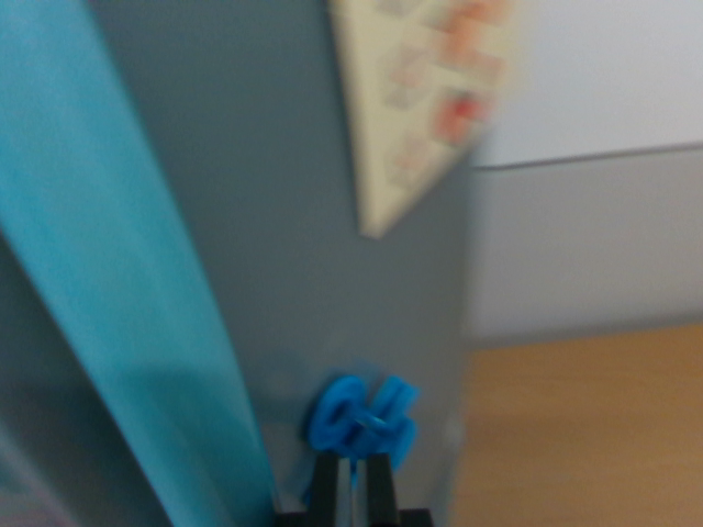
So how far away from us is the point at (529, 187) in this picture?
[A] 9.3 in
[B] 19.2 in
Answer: B
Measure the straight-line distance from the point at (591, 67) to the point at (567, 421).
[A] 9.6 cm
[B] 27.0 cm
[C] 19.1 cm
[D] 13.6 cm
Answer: B
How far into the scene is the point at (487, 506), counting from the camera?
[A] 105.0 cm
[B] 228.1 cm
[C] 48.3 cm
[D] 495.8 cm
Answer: C
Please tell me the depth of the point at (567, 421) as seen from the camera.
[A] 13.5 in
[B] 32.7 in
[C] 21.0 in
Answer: C
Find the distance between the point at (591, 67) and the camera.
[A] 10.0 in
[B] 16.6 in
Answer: B
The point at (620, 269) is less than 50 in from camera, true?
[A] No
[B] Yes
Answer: B
